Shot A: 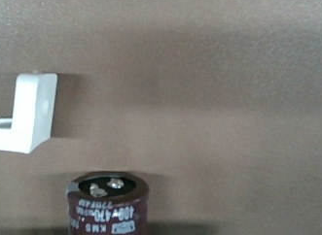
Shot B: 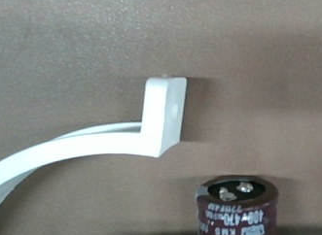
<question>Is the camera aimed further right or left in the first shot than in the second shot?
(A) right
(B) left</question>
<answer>(A)</answer>
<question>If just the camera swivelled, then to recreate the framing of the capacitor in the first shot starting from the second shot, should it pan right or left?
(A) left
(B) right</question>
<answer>(B)</answer>
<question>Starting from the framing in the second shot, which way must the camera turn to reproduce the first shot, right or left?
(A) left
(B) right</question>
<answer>(B)</answer>
